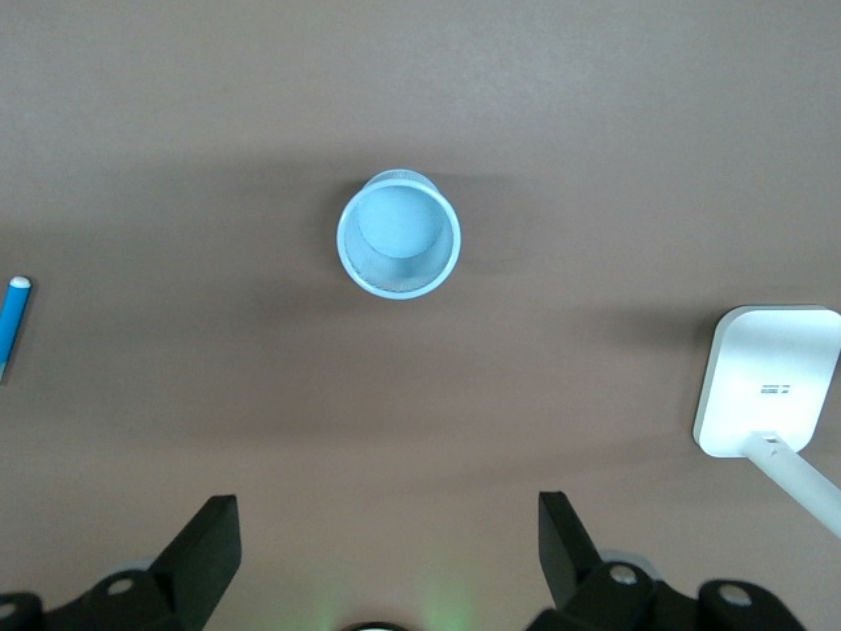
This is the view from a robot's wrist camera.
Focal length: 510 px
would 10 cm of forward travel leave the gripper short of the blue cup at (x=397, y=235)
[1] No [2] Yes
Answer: [2] Yes
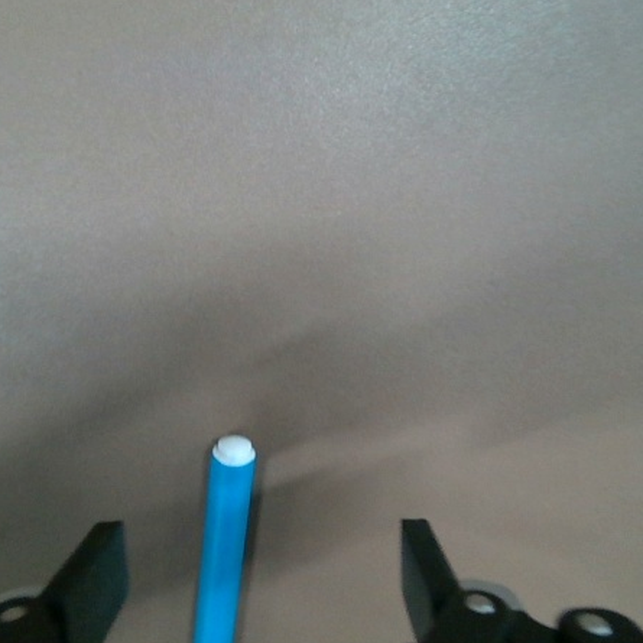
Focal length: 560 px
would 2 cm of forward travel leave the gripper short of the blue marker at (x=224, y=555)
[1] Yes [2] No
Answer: [1] Yes
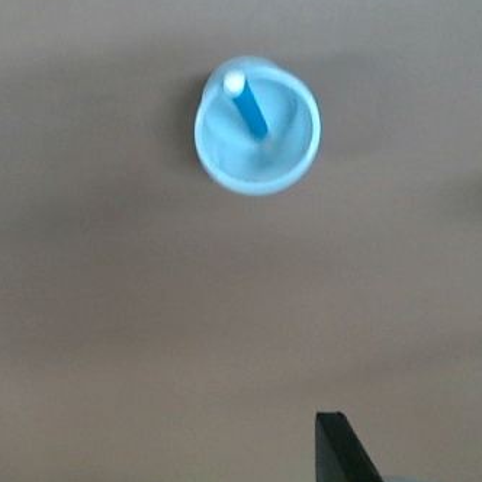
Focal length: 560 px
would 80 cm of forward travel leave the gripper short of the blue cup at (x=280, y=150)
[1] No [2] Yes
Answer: [1] No
